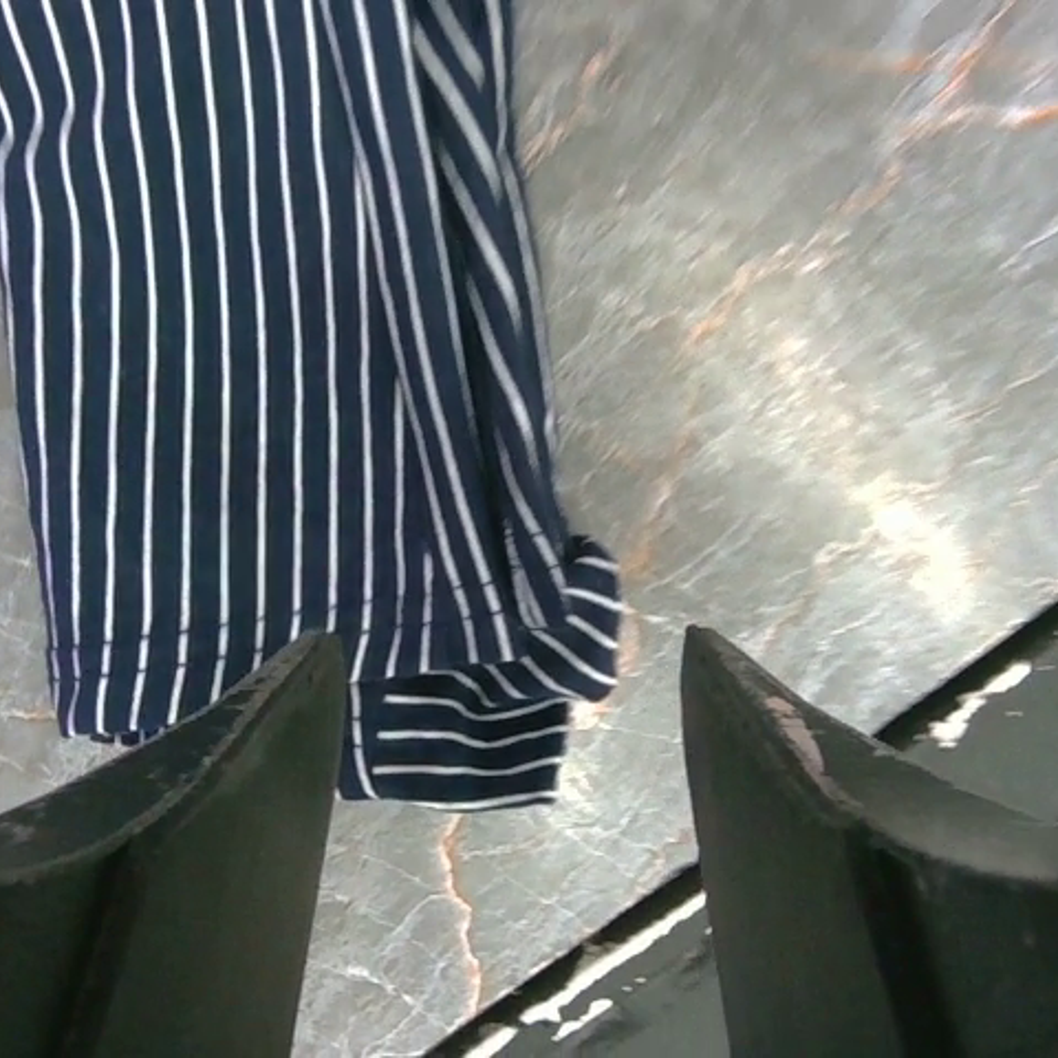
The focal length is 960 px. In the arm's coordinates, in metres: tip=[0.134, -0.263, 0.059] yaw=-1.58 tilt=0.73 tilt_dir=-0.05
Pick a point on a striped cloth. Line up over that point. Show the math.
Striped cloth: at (263, 241)
Where the gripper would land: (505, 598)
Offset right in the image ≈ -0.044 m
Offset up in the image ≈ 0.068 m
Image right, in the arm's axes = (cos(yaw), sin(yaw)) = (cos(-1.58), sin(-1.58)) = (-0.009, -1.000)
Image up, in the arm's axes = (-sin(yaw), cos(yaw)) = (1.000, -0.009)
Move = offset right * image right + offset up * image up = -0.044 * (-0.009, -1.000) + 0.068 * (1.000, -0.009) = (0.068, 0.043) m
Target = tip + move = (0.134, -0.263) + (0.068, 0.043) = (0.202, -0.220) m
Length of the move = sqrt(0.068^2 + 0.043^2) = 0.080 m
Lined up before moving (within 0.02 m)? 0.080 >= 0.02, so no
